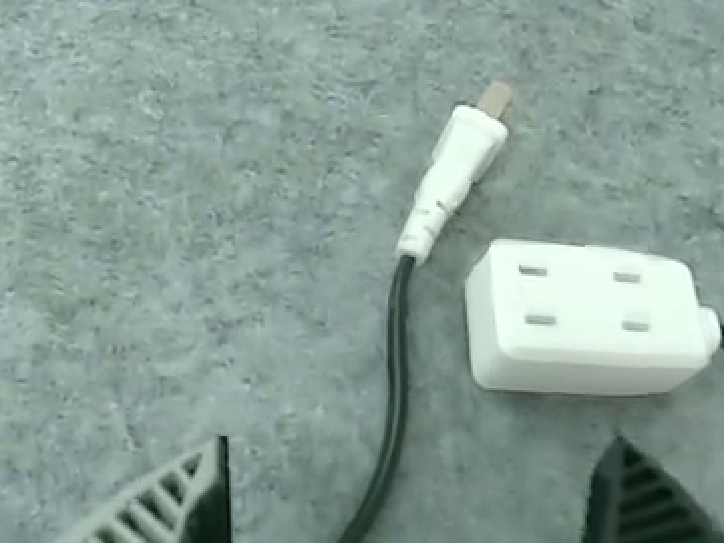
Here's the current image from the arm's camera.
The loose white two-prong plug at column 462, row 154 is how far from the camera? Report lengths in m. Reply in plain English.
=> Approximately 0.209 metres.
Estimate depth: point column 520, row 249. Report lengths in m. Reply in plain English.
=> Roughly 0.188 metres.
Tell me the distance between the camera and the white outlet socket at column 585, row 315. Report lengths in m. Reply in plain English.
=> The camera is 0.184 metres from the white outlet socket at column 585, row 315.
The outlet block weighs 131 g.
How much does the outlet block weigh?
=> 131 g
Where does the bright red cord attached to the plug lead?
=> The cord is black, not red, and it runs out of the bottom of the view.
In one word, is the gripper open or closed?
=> Open
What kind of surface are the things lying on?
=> They are lying on a mottled grey surface that looks like carpet.
